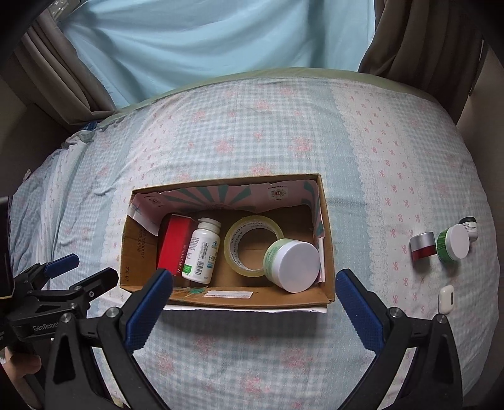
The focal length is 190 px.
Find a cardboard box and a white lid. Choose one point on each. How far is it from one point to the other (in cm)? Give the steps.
Cardboard box: pixel (296, 219), depth ≈ 32.1 cm
White lid: pixel (296, 268), depth ≈ 23.2 cm
Difference across the image ≈ 6.2 cm
Depth difference = 32.1 - 23.2 = 8.9 cm
Straight-line distance = sqrt(difference across the image^2 + depth difference^2) = sqrt(6.2^2 + 8.9^2) = 10.8 cm
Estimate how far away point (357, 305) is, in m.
0.080
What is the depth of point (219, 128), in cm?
43.2
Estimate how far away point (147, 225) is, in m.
0.321
